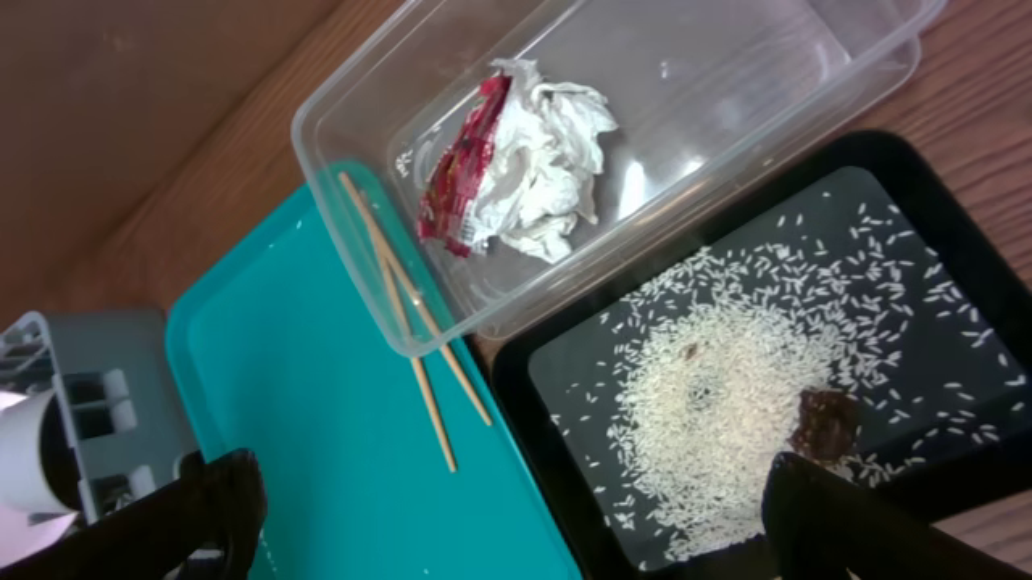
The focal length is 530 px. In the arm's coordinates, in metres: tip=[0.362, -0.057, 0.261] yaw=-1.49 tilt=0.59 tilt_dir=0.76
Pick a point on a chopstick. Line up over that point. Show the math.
Chopstick: pixel (457, 369)
Going straight down, the gripper lands at: (670, 350)
Error right in the image ~ -0.153 m
Error up in the image ~ -0.021 m
Image right, in the arm's axes = (cos(yaw), sin(yaw)) = (cos(-1.49), sin(-1.49)) = (0.081, -0.997)
Image up, in the arm's axes = (-sin(yaw), cos(yaw)) = (0.997, 0.081)
Move = error right * image right + error up * image up = -0.153 * (0.081, -0.997) + (-0.021) * (0.997, 0.081) = (-0.033, 0.151) m
New position = tip + move = (0.362, -0.057) + (-0.033, 0.151) = (0.329, 0.094) m
Distance to move = sqrt((-0.033)**2 + 0.151**2) = 0.155 m
Lined up to begin with (within 0.02 m)? 0.155 >= 0.02, so no
